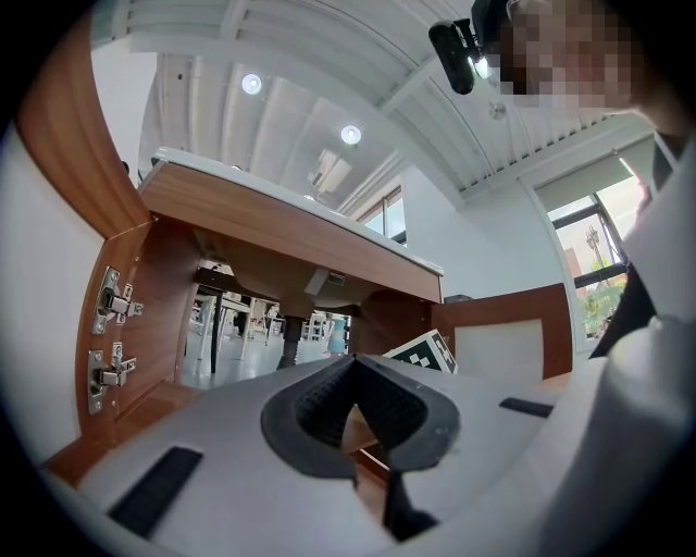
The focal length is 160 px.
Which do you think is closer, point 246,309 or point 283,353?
point 283,353

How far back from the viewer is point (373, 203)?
515.4 centimetres

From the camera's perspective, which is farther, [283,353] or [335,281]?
[283,353]

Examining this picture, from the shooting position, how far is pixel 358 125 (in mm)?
3478

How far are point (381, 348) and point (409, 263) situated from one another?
0.297 m

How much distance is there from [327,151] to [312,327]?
5.122m

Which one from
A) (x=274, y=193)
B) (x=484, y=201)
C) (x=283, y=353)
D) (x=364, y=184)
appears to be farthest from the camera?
(x=364, y=184)

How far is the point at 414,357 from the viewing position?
0.165m

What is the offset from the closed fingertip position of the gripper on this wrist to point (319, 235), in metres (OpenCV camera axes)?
(-0.050, -0.107, 0.106)

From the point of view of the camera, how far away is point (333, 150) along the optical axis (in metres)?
4.391

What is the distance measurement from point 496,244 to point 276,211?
2.638m

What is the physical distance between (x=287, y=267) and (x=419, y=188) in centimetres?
389.8

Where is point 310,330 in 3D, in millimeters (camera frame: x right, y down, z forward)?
(-1148, 1584, 4519)

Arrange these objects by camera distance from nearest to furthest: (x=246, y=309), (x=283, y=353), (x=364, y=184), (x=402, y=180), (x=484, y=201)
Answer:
(x=283, y=353)
(x=246, y=309)
(x=484, y=201)
(x=402, y=180)
(x=364, y=184)

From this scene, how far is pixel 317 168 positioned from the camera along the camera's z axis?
4612 millimetres

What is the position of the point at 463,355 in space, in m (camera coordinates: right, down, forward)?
(0.220, 0.156, 0.266)

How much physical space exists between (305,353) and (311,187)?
591.7 cm

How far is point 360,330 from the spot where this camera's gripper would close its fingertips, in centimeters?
49.9

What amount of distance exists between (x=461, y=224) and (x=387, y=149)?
3352 mm

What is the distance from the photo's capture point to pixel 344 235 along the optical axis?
24.0 centimetres

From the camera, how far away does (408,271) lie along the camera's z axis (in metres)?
0.310

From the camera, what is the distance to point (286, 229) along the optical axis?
0.191 metres

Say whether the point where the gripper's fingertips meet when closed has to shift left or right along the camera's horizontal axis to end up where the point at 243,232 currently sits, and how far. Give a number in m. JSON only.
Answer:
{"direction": "left", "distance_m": 0.126}

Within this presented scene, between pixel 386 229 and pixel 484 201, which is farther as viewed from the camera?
pixel 386 229

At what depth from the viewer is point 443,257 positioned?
2.471 m

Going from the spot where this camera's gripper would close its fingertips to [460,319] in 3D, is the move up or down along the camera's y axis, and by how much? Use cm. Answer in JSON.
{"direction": "down", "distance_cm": 3.6}

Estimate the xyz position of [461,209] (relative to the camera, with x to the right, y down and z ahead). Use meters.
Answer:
(1.840, -1.090, 2.329)
